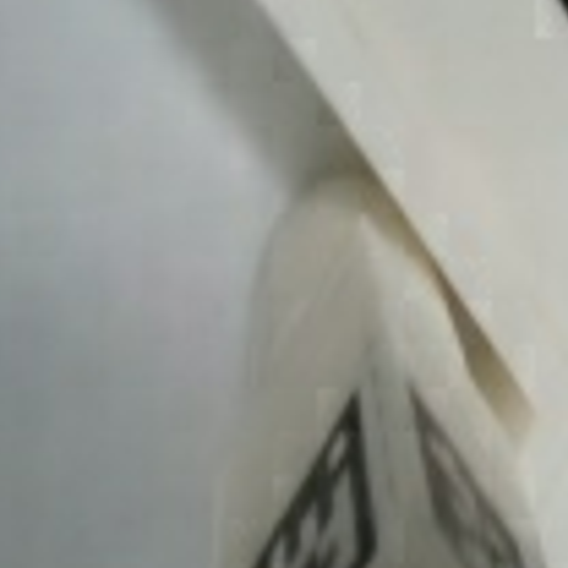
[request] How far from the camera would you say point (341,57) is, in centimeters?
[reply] 12.1
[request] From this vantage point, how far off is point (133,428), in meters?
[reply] 0.160
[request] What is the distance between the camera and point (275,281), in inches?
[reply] 5.7
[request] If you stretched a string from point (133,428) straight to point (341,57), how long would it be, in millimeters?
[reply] 62
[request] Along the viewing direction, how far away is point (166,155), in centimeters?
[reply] 15.0
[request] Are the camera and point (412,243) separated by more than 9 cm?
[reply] Yes.
